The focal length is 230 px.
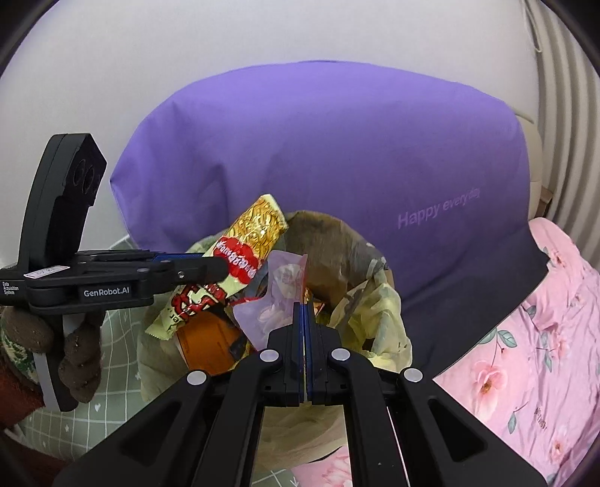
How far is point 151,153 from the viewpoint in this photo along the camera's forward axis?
0.887 ft

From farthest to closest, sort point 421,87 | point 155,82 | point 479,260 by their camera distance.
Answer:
1. point 479,260
2. point 421,87
3. point 155,82

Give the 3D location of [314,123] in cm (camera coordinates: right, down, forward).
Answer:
(1.8, -16.4, 26.5)

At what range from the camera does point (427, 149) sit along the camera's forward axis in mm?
326

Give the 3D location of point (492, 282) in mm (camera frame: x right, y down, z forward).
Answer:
(499, 81, 446)

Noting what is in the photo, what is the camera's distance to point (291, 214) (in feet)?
0.768

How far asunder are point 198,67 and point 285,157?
0.768 ft

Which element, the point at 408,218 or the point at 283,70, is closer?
the point at 283,70

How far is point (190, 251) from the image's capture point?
232 millimetres

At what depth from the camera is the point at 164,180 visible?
28.9 centimetres

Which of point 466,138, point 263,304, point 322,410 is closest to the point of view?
point 322,410

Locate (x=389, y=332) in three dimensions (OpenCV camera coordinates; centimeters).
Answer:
(5.3, 4.9, 12.6)

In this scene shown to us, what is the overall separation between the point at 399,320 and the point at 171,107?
0.373m

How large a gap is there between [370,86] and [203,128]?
10.27 inches

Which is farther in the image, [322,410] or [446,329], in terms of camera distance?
[446,329]

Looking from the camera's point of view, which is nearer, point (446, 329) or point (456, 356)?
point (456, 356)

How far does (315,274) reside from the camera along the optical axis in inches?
8.12

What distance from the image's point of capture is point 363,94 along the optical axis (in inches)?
11.01

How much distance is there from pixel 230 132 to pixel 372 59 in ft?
1.149

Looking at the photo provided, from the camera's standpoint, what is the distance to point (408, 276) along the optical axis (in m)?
0.435

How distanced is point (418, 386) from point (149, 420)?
0.082m

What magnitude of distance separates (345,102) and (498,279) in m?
0.572

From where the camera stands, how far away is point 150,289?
4.43 inches
